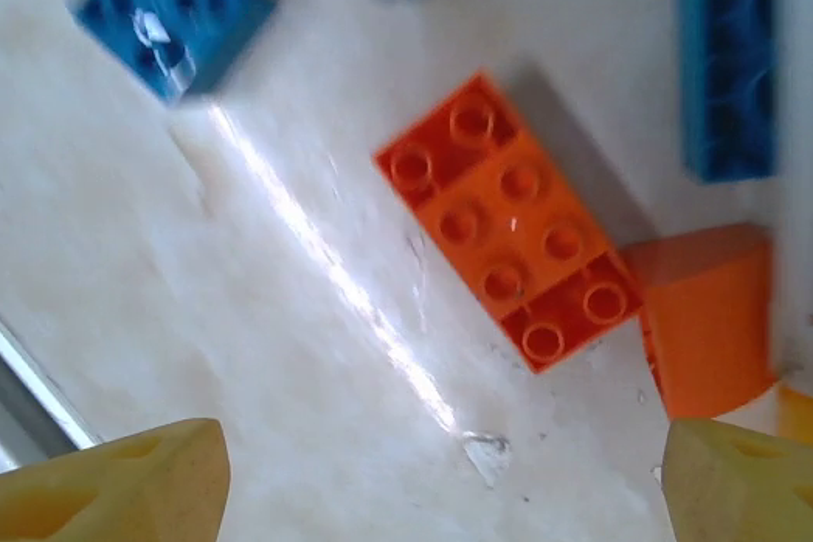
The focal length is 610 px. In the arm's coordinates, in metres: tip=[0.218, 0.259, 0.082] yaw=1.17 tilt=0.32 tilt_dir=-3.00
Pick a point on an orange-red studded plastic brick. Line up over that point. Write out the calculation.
Orange-red studded plastic brick: pixel (469, 170)
Where the gripper would land: (489, 308)
Gap right in the picture ~ -0.003 m
Gap up in the picture ~ 0.038 m
Picture right, in the arm's axes = (cos(yaw), sin(yaw)) = (cos(1.17), sin(1.17)) = (0.390, 0.921)
Picture up, in the arm's axes = (-sin(yaw), cos(yaw)) = (-0.921, 0.390)
Move = gap right * picture right + gap up * picture up = -0.003 * (0.390, 0.921) + 0.038 * (-0.921, 0.390) = (-0.036, 0.012) m
New position = tip + move = (0.218, 0.259) + (-0.036, 0.012) = (0.182, 0.271) m
Distance to move = sqrt((-0.036)**2 + 0.012**2) = 0.038 m
Already lined up (within 0.02 m)? 0.038 >= 0.02, so no
